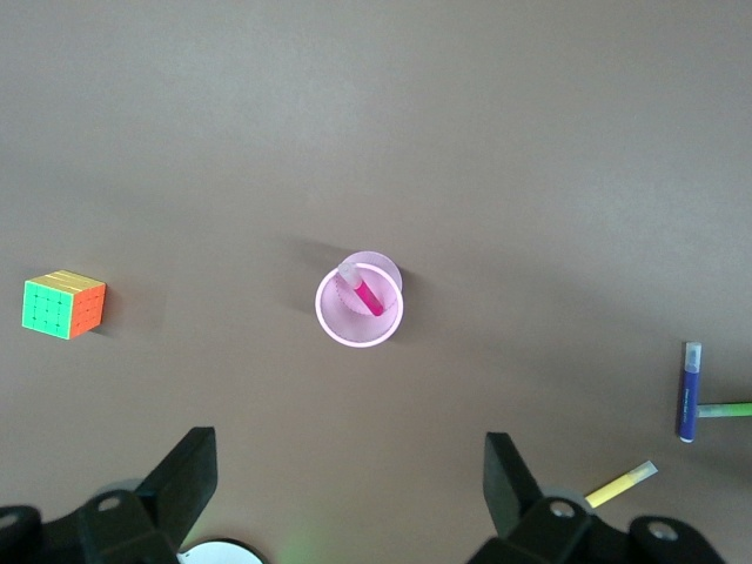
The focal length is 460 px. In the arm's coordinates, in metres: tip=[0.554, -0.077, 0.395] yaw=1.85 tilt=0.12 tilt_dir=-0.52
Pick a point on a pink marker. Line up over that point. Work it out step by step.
Pink marker: pixel (348, 273)
Going straight down, the gripper lands at: (395, 296)
Offset right in the picture: about -0.044 m
Offset up in the picture: about 0.026 m
Picture right, in the arm's axes = (cos(yaw), sin(yaw)) = (cos(1.85), sin(1.85)) = (-0.276, 0.961)
Picture up, in the arm's axes = (-sin(yaw), cos(yaw)) = (-0.961, -0.276)
Move = offset right * picture right + offset up * picture up = -0.044 * (-0.276, 0.961) + 0.026 * (-0.961, -0.276) = (-0.013, -0.049) m
Goal = tip + move = (0.554, -0.077) + (-0.013, -0.049) = (0.541, -0.126) m
Length of the move = sqrt((-0.013)^2 + (-0.049)^2) = 0.051 m
Lined up before the move (within 0.02 m)? 0.051 >= 0.02, so no
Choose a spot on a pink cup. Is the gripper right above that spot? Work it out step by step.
Pink cup: pixel (346, 317)
Going straight down, the gripper lands at: (395, 296)
Offset right in the picture: about -0.060 m
Offset up in the picture: about -0.036 m
Picture right, in the arm's axes = (cos(yaw), sin(yaw)) = (cos(1.85), sin(1.85)) = (-0.276, 0.961)
Picture up, in the arm's axes = (-sin(yaw), cos(yaw)) = (-0.961, -0.276)
Move = offset right * picture right + offset up * picture up = -0.060 * (-0.276, 0.961) + (-0.036) * (-0.961, -0.276) = (0.051, -0.048) m
Goal = tip + move = (0.554, -0.077) + (0.051, -0.048) = (0.605, -0.125) m
Length of the move = sqrt(0.051^2 + (-0.048)^2) = 0.070 m
Lined up (within 0.02 m)? 0.070 >= 0.02, so no
